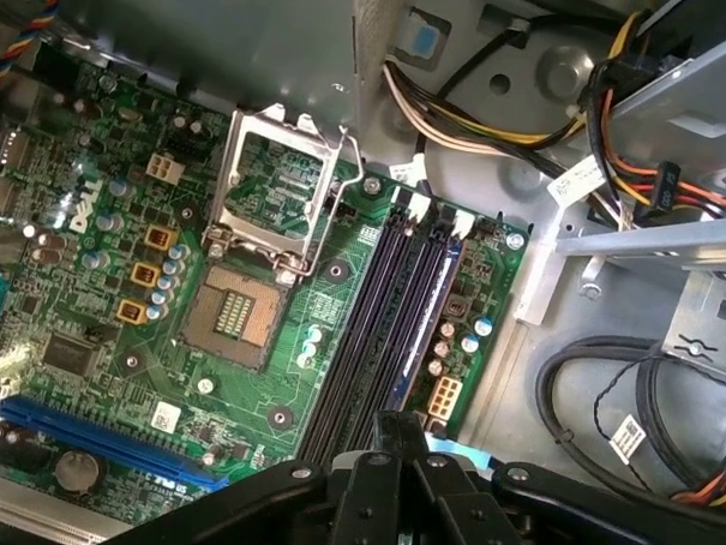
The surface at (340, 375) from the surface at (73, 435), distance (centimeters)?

12.6 centimetres

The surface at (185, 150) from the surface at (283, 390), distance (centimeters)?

12.0 centimetres

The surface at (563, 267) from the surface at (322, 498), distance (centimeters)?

18.3 centimetres

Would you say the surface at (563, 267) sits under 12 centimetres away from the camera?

no

